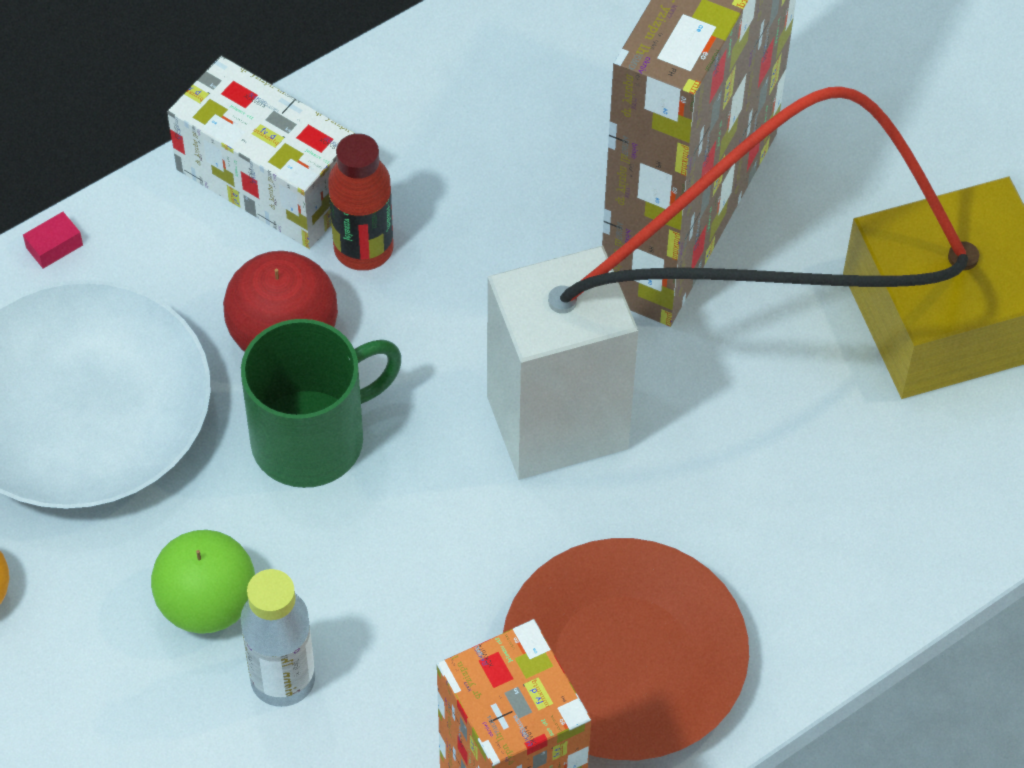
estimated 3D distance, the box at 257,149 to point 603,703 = 0.48 m
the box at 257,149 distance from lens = 2.07 m
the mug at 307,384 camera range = 2.03 m
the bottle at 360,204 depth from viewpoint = 2.03 m
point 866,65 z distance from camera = 2.20 m
